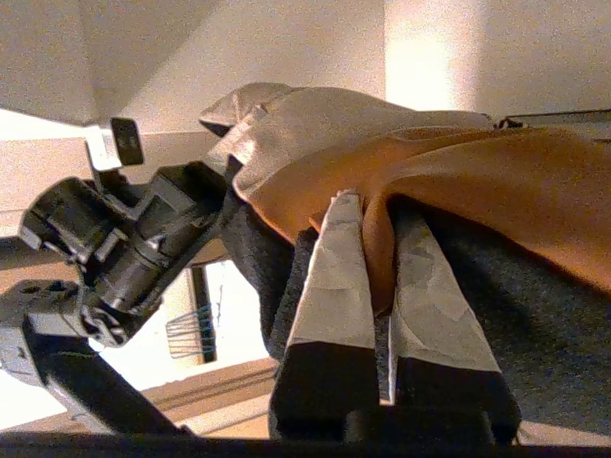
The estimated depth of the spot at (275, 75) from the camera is 62 cm.
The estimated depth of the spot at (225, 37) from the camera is 58 cm.
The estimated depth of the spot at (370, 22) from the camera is 66 cm.
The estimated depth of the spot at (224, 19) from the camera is 58 cm.
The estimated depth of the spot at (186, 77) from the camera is 58 cm.
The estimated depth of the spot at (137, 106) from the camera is 57 cm.
